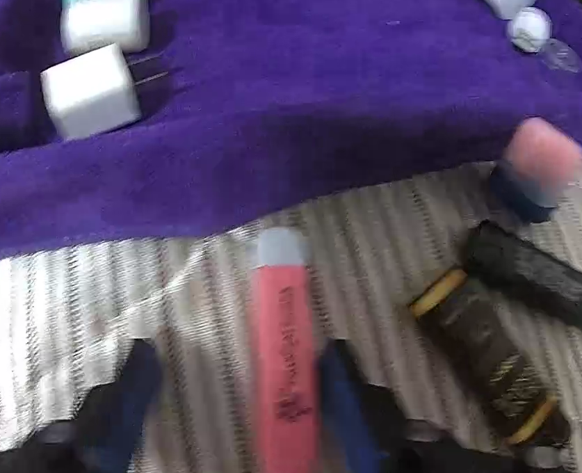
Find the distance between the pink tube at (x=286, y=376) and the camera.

That's 0.110 m.

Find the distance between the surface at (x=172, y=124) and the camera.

That's 0.113 m.

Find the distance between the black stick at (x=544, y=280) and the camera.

That's 0.134 m.

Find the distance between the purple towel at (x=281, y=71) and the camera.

That's 0.172 m.

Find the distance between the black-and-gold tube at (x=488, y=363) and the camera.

That's 0.120 m.

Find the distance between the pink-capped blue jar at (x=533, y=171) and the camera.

That's 0.136 m.

